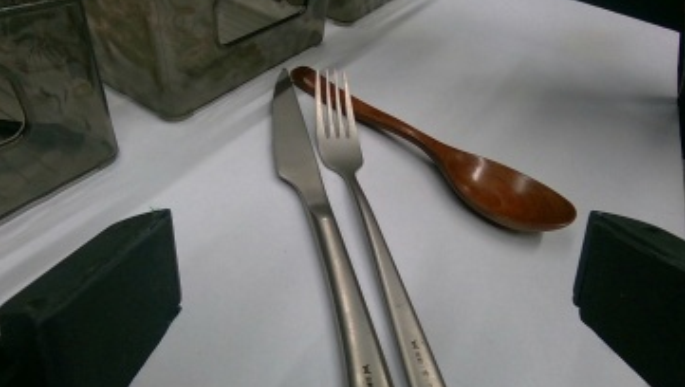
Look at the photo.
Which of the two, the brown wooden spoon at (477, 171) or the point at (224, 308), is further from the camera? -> brown wooden spoon at (477, 171)
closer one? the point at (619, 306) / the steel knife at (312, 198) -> point at (619, 306)
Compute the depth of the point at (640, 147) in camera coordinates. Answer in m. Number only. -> 0.279
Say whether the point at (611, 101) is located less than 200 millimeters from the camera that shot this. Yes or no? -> no
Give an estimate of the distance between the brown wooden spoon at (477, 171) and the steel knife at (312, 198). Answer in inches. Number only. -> 3.4
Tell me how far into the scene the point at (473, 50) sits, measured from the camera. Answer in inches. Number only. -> 13.6
